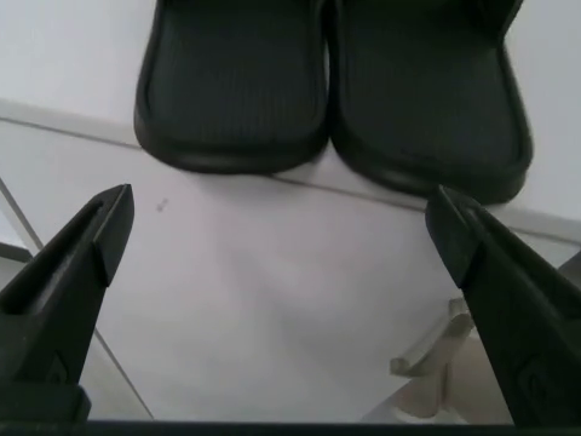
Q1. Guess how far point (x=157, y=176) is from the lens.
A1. 198 millimeters

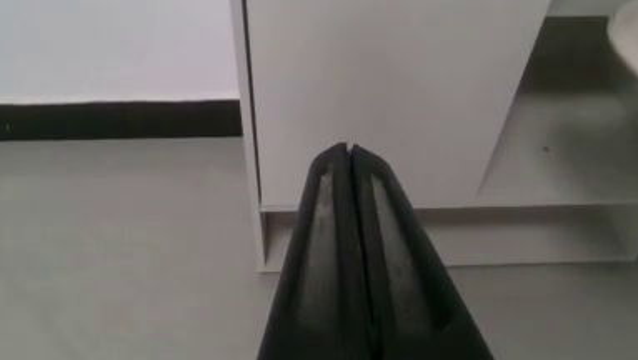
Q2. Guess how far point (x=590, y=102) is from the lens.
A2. 613 millimeters

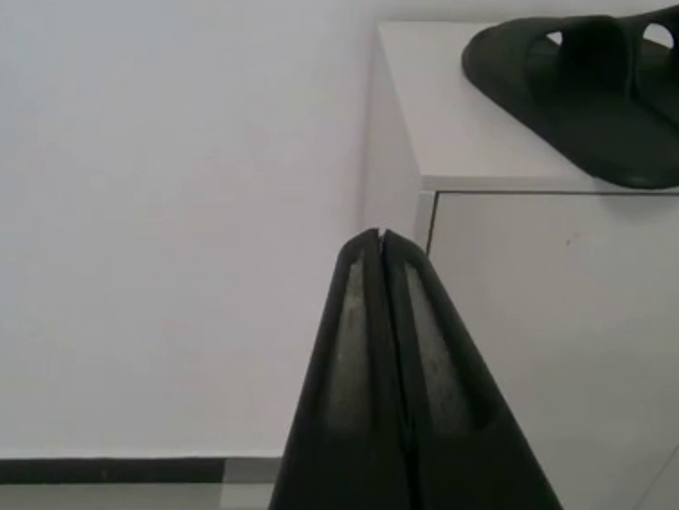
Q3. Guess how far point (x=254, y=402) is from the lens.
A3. 734 millimeters

